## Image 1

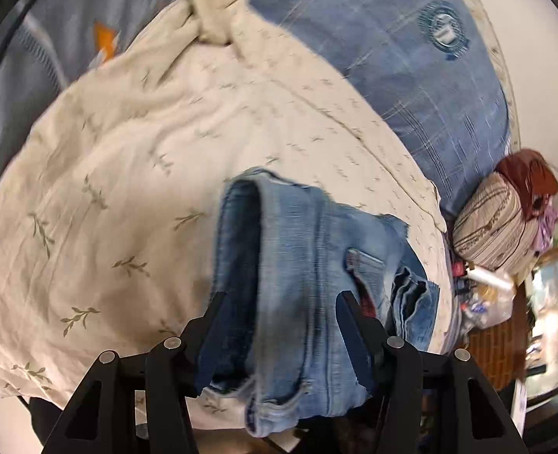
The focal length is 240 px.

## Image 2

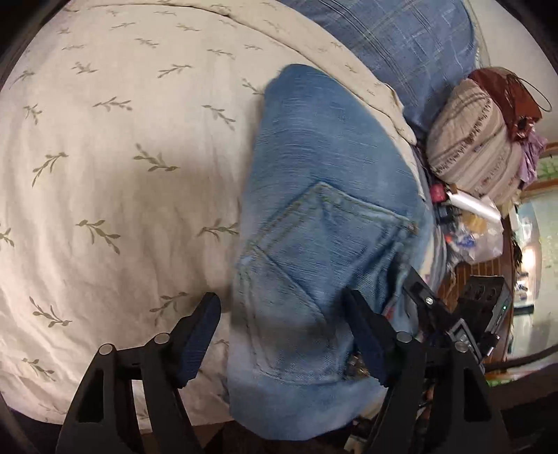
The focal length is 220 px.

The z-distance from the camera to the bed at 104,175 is 0.076 m.
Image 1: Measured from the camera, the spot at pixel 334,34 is 0.375 m away.
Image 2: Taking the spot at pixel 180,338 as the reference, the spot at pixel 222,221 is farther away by 0.050 m.
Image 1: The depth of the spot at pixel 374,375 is 0.064 m.
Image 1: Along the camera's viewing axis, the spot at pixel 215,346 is 0.082 m out.
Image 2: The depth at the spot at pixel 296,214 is 0.103 m.
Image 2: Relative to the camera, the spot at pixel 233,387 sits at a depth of 0.101 m.
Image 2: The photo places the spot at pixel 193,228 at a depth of 0.106 m.
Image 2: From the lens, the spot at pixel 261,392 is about 0.099 m away.
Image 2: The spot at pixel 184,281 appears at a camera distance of 0.099 m.
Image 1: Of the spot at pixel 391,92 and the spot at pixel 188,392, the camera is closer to the spot at pixel 188,392.
